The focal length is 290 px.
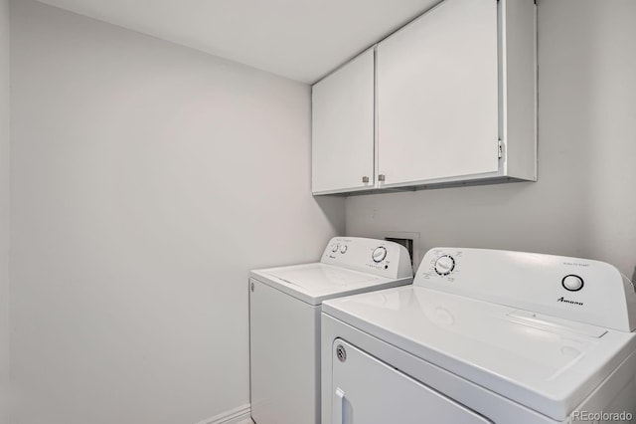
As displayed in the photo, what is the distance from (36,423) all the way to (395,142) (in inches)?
78.4

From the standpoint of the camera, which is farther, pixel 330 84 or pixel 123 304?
pixel 330 84

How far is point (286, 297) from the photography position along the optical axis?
1.36m

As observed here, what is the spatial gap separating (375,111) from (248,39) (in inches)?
29.5

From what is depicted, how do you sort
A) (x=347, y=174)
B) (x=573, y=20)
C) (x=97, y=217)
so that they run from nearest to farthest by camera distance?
1. (x=573, y=20)
2. (x=97, y=217)
3. (x=347, y=174)

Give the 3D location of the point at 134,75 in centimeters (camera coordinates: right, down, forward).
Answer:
(-90, -67, 145)

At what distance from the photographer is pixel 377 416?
85cm

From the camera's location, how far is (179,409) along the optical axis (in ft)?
5.11

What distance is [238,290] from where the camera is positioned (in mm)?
1740

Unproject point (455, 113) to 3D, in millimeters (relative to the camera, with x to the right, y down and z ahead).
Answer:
(548, -390, 1168)

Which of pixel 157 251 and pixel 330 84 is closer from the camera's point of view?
pixel 157 251

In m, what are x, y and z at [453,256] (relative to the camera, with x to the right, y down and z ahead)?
(0.58, 0.19, 1.25)

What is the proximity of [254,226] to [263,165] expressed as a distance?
383mm

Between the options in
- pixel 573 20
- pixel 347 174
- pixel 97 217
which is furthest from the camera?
pixel 347 174

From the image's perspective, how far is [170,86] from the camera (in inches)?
60.7

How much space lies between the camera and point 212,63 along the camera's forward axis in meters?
1.67

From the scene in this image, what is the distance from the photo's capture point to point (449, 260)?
1251 millimetres

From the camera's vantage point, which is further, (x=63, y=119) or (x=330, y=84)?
(x=330, y=84)

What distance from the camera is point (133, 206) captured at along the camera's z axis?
4.74 feet

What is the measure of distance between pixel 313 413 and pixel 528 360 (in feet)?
2.74

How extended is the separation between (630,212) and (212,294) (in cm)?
185

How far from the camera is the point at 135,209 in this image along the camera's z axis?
1447mm

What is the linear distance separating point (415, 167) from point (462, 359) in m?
0.85
